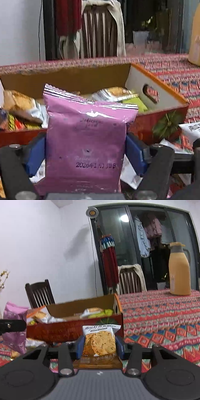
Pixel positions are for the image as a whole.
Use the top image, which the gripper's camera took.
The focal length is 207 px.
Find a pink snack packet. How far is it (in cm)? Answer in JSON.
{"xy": [87, 139], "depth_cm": 13.7}
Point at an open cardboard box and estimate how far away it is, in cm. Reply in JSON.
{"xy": [159, 120], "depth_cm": 29.6}
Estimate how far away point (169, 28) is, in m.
3.625
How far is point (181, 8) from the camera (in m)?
2.249
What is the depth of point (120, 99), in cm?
37.7
